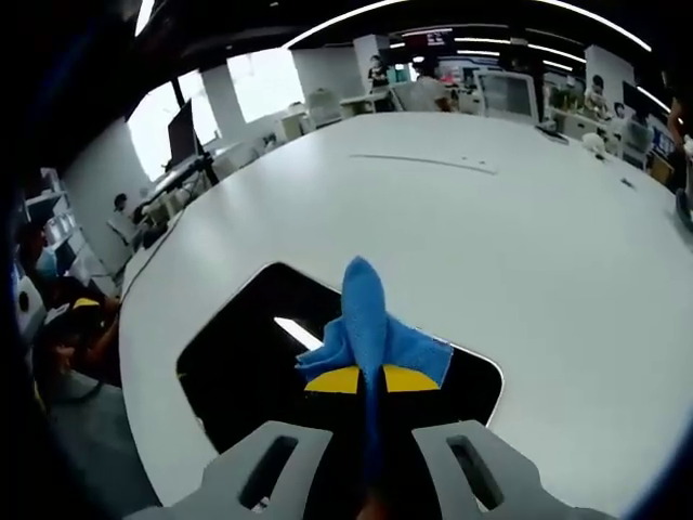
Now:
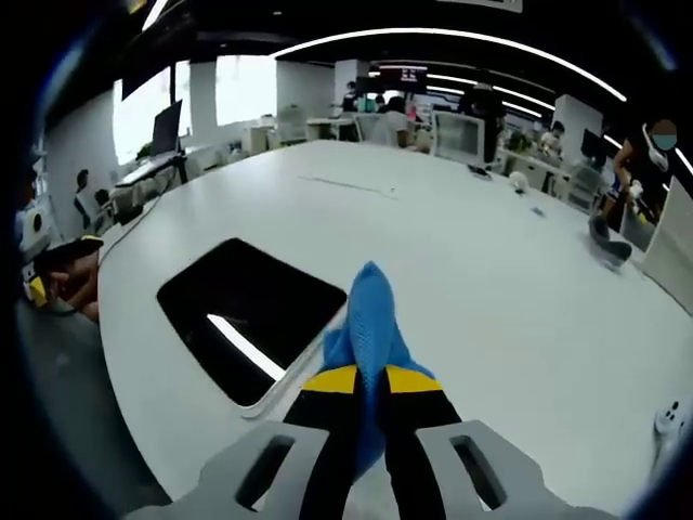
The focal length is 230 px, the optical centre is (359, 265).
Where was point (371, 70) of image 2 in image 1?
[392, 43]
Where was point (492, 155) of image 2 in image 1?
[542, 114]
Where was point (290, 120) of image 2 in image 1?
[321, 104]
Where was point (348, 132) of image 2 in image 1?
[384, 106]
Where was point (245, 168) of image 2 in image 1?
[282, 157]
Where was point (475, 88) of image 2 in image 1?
[512, 44]
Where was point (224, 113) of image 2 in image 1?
[249, 110]
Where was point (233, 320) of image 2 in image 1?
hidden
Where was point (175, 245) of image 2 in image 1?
[196, 276]
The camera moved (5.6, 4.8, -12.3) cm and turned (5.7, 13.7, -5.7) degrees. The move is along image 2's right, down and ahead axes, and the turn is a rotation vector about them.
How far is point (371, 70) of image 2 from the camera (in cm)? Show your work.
Match in image 1: (392, 43)
Lens distortion: too large to triangulate
Estimated depth ≈ 450.5 cm
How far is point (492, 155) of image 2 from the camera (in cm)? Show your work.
Match in image 1: (542, 114)
Lens distortion: too large to triangulate
Estimated depth ≈ 174.3 cm
